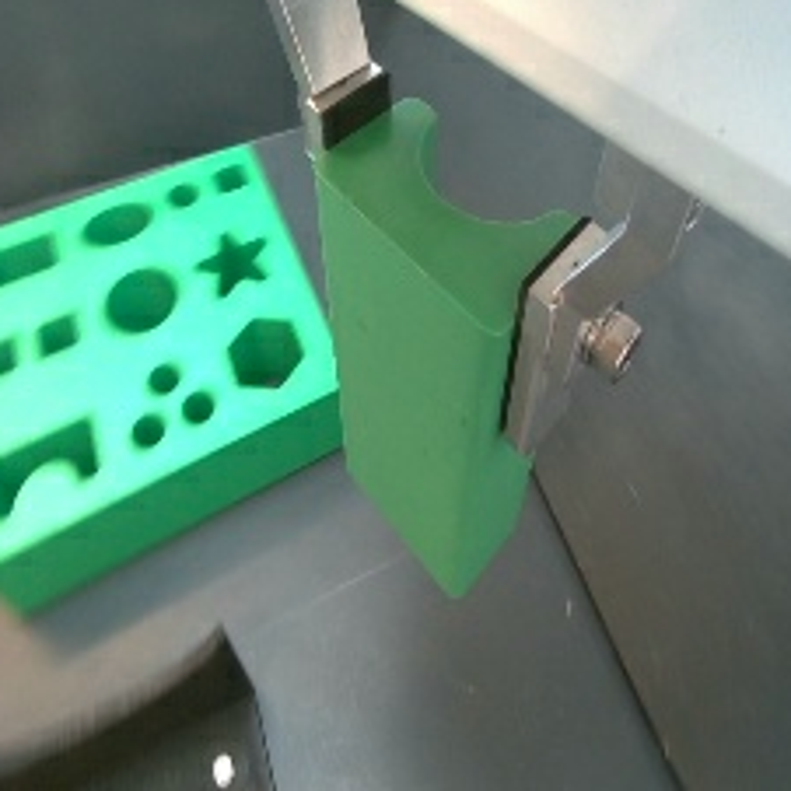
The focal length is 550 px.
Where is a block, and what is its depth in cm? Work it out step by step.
Location: (155, 355)
Endpoints: (56, 212), (182, 527)
Apparent span = √((182 - 56)² + (527 - 212)²) = 339 px
Actual span ≈ 23.0 cm
Distance from the camera = focal length × actual span / apparent span = 550 × 23.0 / 339 = 37.3 cm
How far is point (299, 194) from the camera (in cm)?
52.6
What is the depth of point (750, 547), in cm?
28.5
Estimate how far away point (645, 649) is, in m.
0.32
